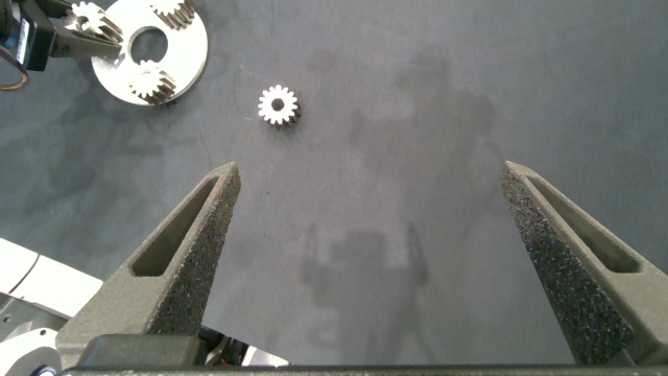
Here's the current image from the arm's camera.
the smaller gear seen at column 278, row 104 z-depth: 36.8 cm
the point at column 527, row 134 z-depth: 36.5 cm
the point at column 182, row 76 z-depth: 38.7 cm
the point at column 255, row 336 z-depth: 36.3 cm
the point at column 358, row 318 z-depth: 35.9 cm
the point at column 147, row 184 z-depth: 38.5 cm
